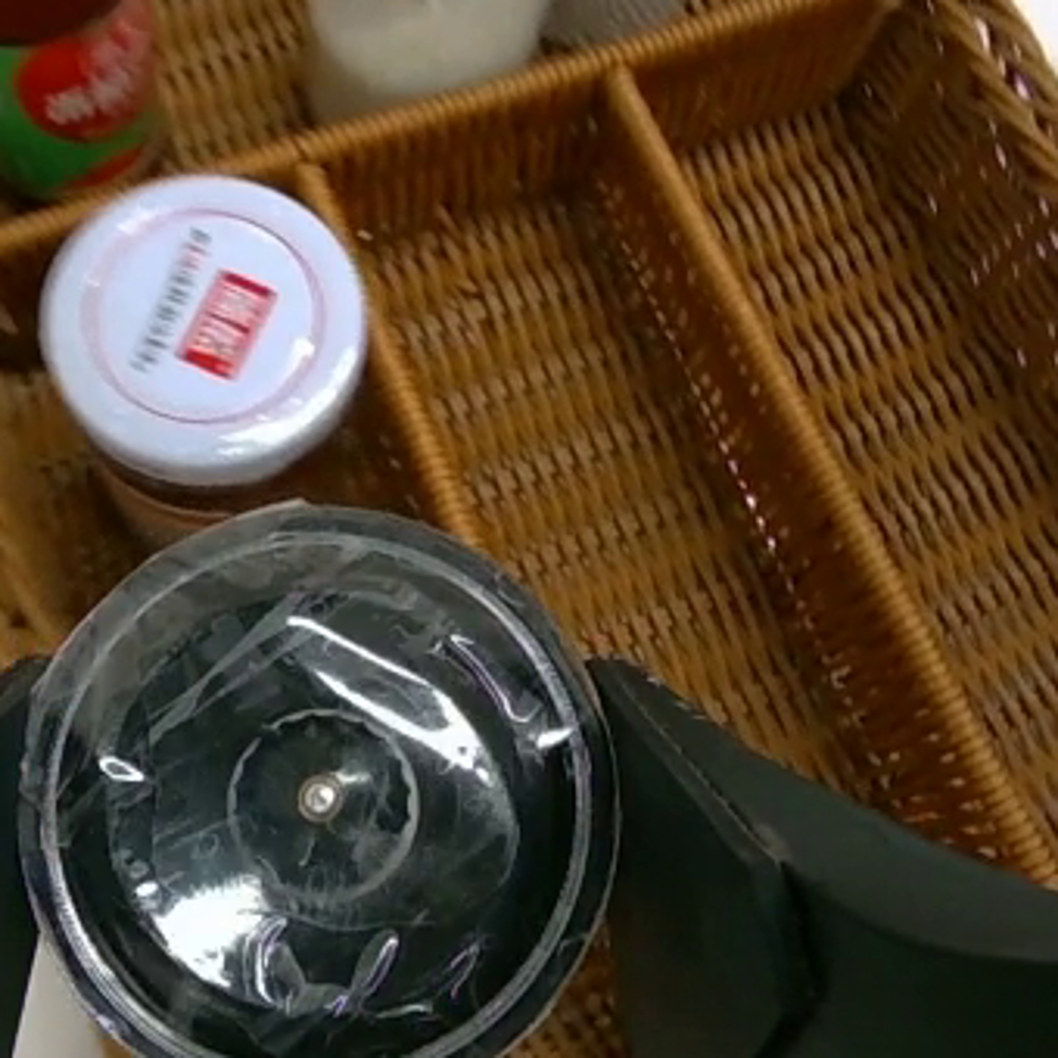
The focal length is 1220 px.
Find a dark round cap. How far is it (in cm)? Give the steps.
Location: (318, 816)
Edges: (63, 958), (576, 664)
Span in pixels = √((576 - 63)² + (958 - 664)²) = 591 px
True span ≈ 6.0 cm
Distance from the camera = focal length · true span / span in pixels = 1220 · 6.0 / 591 = 12.4 cm
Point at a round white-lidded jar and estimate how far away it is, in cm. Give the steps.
Location: (203, 309)
Edges: (70, 413), (357, 270)
Span in pixels = √((357 - 70)² + (413 - 270)²) = 321 px
True span ≈ 6.2 cm
Distance from the camera = focal length · true span / span in pixels = 1220 · 6.2 / 321 = 23.6 cm
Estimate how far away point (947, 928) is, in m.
0.065
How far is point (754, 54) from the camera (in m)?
0.321
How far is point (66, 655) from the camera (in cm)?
12.9
